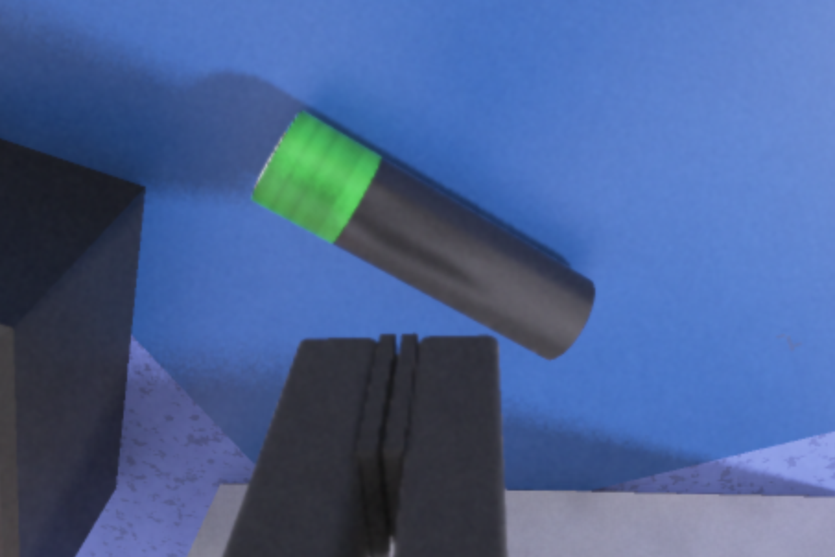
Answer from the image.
Say how the jaws should travel, in their own frame, to arrive at the block seen at (13, 371).
A) 0.05 m right, then 0.00 m up, then 0.00 m forward
B) 0.05 m left, then 0.00 m up, then 0.00 m forward
Answer: B
Test item: indicate whether the surface at (754, 207) is located left or right of the gripper.
A) right
B) left
Answer: A
I'd like the distance from the camera to the battery seen at (423, 238).
A) 0.15 m
B) 0.10 m
Answer: B
Relative to my fingertips, how far to the side is the surface at (773, 200)?
A) 0.05 m left
B) 0.05 m right
Answer: B
In the wrist camera image, what side-to-side and up-down translation aligns the tool tip with the battery seen at (423, 238)? Use m. Round it.
Answer: 0.00 m right, then 0.01 m up
For the hand to aim right at the surface at (773, 200), up or down according to its camera?
A) down
B) up
Answer: B
Hand frame: the surface at (754, 207)'s up/down offset from the tool axis? Use m. Round it.
Answer: 0.01 m up
Along the tool's pointing axis, how far past the tip is the surface at (754, 207)?
A) 0.03 m
B) 0.08 m
C) 0.05 m
Answer: A
